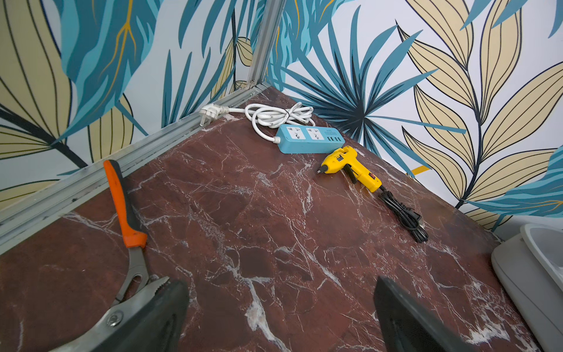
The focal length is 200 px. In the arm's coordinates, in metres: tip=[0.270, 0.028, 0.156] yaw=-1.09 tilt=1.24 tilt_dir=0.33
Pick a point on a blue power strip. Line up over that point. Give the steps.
Blue power strip: at (308, 138)
Where the gripper would land: (220, 328)
Gap right in the picture ≈ 0.110 m
Gap up in the picture ≈ 0.297 m
Picture right, in the arm's axes = (cos(yaw), sin(yaw)) = (cos(-1.09), sin(-1.09)) = (0.462, -0.887)
Picture up, in the arm's axes = (-sin(yaw), cos(yaw)) = (0.887, 0.462)
Move = gap right * picture right + gap up * picture up = 0.110 * (0.462, -0.887) + 0.297 * (0.887, 0.462) = (0.314, 0.040) m
Target = tip + move = (0.270, 0.028) + (0.314, 0.040) = (0.584, 0.068) m
Length of the move = sqrt(0.314^2 + 0.040^2) = 0.317 m
Lined up already (within 0.02 m)? 0.317 >= 0.02, so no
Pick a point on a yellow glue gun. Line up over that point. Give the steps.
Yellow glue gun: at (350, 167)
Where the gripper would land: (220, 328)
Gap right in the picture ≈ 0.214 m
Gap up in the picture ≈ 0.265 m
Picture right, in the arm's axes = (cos(yaw), sin(yaw)) = (cos(-1.09), sin(-1.09)) = (0.462, -0.887)
Picture up, in the arm's axes = (-sin(yaw), cos(yaw)) = (0.887, 0.462)
Move = gap right * picture right + gap up * picture up = 0.214 * (0.462, -0.887) + 0.265 * (0.887, 0.462) = (0.334, -0.067) m
Target = tip + move = (0.270, 0.028) + (0.334, -0.067) = (0.604, -0.039) m
Length of the move = sqrt(0.334^2 + (-0.067)^2) = 0.341 m
Lined up already (within 0.02 m)? 0.341 >= 0.02, so no
